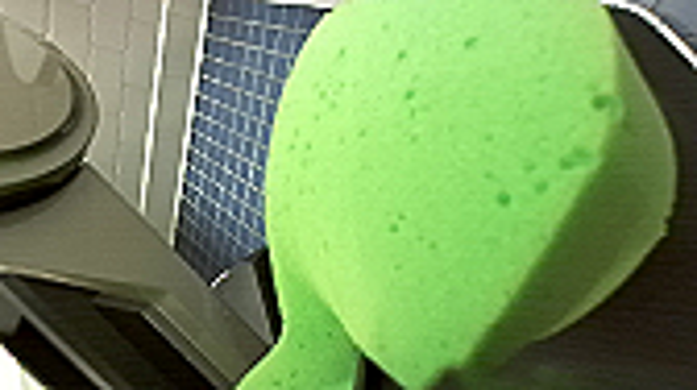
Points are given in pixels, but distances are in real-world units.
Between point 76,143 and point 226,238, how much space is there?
0.787 meters

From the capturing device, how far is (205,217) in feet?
3.391

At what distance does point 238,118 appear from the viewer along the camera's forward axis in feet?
2.948

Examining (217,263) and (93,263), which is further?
(217,263)

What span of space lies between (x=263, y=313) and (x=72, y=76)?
30.7 centimetres

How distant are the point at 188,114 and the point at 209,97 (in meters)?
0.115

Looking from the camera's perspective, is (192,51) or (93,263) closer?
(93,263)

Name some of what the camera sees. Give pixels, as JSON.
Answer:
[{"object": "bright green sponge", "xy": [458, 188]}]

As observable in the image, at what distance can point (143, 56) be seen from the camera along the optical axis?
92.3 centimetres

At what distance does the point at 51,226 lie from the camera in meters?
0.203

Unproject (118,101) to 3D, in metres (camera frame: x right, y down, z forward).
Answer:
(-0.564, -0.247, 0.923)

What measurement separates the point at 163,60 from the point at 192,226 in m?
0.469

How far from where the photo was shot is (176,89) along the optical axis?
1006 mm

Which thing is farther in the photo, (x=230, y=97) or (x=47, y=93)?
(x=230, y=97)

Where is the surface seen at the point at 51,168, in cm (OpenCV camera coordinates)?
(-15.4, -1.6, 19.4)

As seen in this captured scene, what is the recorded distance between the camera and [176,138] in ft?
3.475

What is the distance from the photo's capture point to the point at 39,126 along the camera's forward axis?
19.3cm

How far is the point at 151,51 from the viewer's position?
932 millimetres
